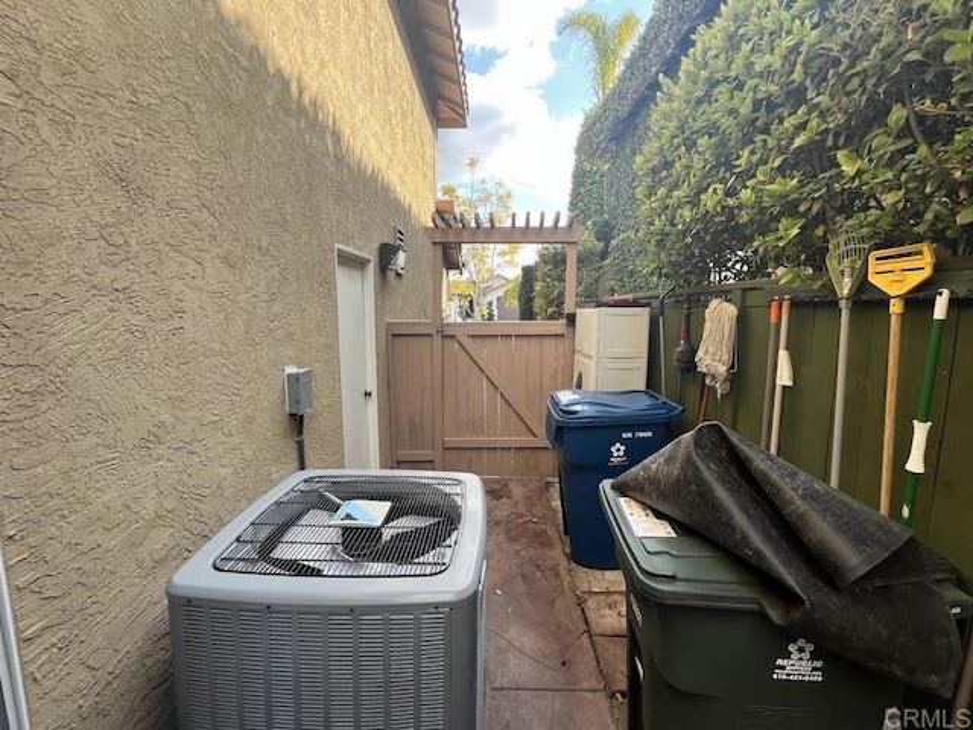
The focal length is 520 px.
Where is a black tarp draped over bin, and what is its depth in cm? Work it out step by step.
Location: (811, 554)
Edges: (665, 447), (960, 657)
Size in pixels = sqrt((960 - 665)^2 + (657 - 447)^2) = 362 px
True size: about 84.5 cm
Distance from the camera = focal length * true size / size in pixels = 520 * 84.5 / 362 = 121.4 cm
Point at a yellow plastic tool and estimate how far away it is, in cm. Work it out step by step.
Location: (896, 285)
Edges: (884, 513), (902, 248)
Size in pixels = sqrt((902 - 884)^2 + (513 - 248)^2) = 266 px
True size: about 75.7 cm
Distance from the camera = focal length * true size / size in pixels = 520 * 75.7 / 266 = 148.0 cm
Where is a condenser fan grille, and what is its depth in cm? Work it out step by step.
Location: (353, 545)
Edges: (216, 560), (459, 514)
Size in pixels = sqrt((459 - 216)^2 + (560 - 514)^2) = 247 px
True size: about 65.7 cm
Distance from the camera = focal length * true size / size in pixels = 520 * 65.7 / 247 = 138.3 cm
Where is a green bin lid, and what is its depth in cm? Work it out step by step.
Location: (677, 560)
Edges: (602, 505), (759, 609)
Size in pixels = sqrt((759 - 602)^2 + (609 - 505)^2) = 188 px
True size: about 47.6 cm
Distance from the camera = focal length * true size / size in pixels = 520 * 47.6 / 188 = 131.7 cm
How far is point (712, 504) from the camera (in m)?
1.343
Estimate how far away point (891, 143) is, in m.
1.470
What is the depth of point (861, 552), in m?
1.174
